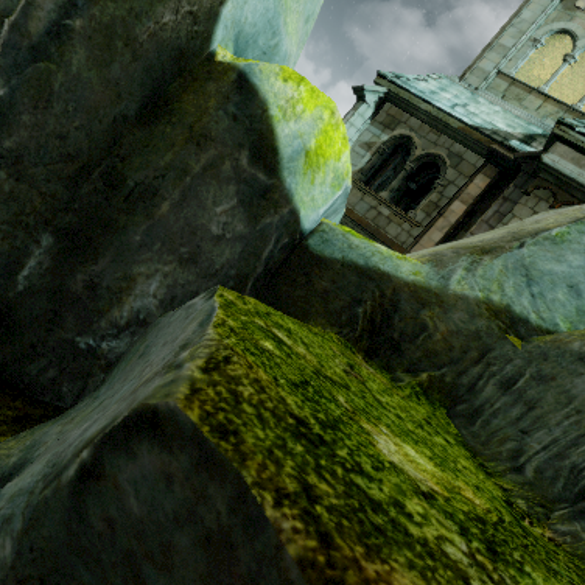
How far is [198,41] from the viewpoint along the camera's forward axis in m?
2.24

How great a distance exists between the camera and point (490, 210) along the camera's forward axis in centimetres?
1161

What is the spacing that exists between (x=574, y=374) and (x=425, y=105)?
43.7 ft

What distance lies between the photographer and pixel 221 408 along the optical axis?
27.3 inches

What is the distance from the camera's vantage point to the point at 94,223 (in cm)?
202

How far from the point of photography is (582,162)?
35.0 ft

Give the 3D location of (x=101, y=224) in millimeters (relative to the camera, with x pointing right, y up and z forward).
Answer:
(-813, 287, 2013)

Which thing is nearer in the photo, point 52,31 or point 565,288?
point 52,31

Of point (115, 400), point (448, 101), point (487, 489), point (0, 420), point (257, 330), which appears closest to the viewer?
point (115, 400)

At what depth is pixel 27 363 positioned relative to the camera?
6.36 feet

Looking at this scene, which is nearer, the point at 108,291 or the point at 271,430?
the point at 271,430

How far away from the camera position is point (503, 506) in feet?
4.30

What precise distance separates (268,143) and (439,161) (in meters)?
12.7

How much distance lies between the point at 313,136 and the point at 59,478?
6.55 ft

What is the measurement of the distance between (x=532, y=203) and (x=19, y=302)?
1101 cm

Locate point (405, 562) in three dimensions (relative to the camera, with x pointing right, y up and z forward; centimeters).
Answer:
(12, -31, 61)

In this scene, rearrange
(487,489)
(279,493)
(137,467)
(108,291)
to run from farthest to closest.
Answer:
(108,291) → (487,489) → (137,467) → (279,493)

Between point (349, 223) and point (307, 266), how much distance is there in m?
11.8

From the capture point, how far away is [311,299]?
235 centimetres

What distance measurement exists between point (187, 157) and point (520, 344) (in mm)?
1612

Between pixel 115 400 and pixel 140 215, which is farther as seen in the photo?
pixel 140 215

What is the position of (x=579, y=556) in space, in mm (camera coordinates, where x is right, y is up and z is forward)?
(655, -610, 1289)

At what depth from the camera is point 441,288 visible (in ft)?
8.11
